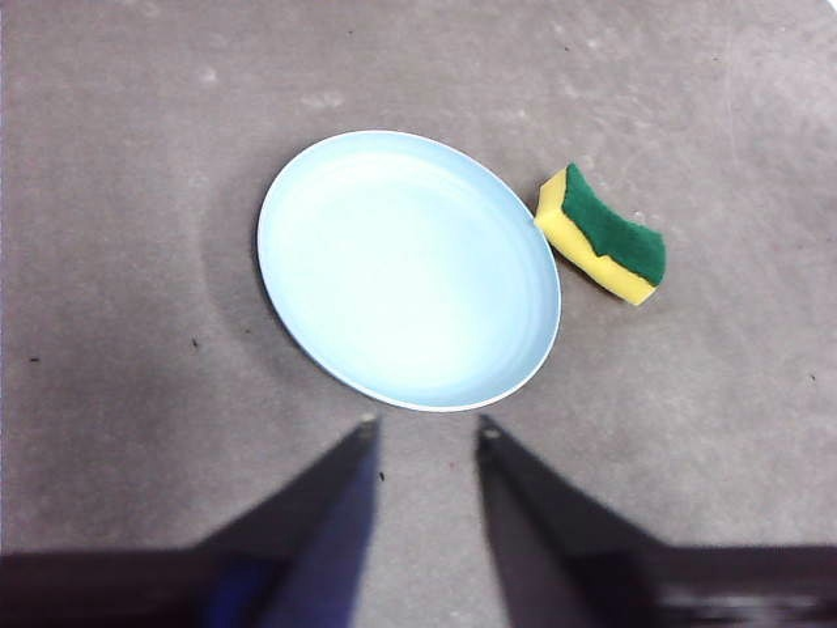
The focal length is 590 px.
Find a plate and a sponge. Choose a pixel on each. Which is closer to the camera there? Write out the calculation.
Plate: pixel (408, 267), depth ≈ 39.6 cm
Sponge: pixel (615, 249), depth ≈ 43.8 cm
Comparison: 39.6 < 43.8
Closer: plate
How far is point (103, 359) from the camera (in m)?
0.30
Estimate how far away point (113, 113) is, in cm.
37.1
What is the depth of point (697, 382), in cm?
45.5
